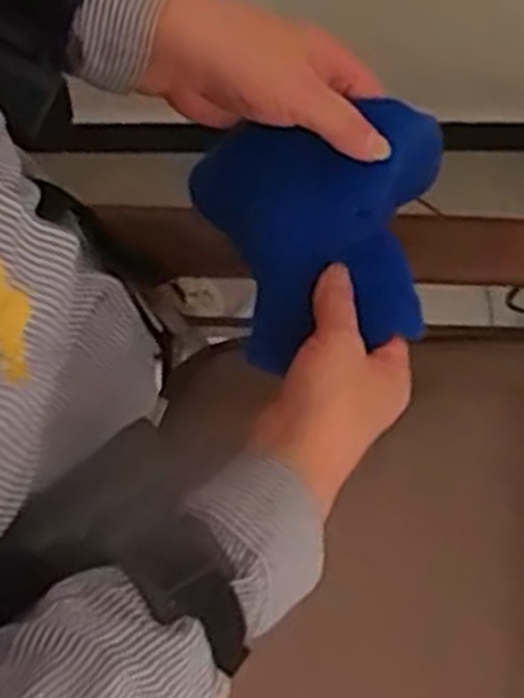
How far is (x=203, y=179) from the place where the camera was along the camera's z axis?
53.0cm

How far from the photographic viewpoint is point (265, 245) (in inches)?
20.16

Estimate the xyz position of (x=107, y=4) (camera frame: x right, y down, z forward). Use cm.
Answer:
(-6.4, -14.4, 41.2)

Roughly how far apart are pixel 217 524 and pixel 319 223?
16.4cm

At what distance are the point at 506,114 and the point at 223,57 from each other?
0.795 meters

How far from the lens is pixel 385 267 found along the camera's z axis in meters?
0.485

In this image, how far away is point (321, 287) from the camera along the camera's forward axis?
47.5cm

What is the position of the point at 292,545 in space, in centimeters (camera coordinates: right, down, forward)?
(1.3, 7.8, 40.0)

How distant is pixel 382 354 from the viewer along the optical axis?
47.6cm

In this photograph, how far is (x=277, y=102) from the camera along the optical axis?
1.408ft

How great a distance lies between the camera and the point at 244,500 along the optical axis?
0.403 m

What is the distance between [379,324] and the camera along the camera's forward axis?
1.624 ft

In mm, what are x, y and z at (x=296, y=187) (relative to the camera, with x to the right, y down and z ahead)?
(17, -80, 483)

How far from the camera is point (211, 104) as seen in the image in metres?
0.453
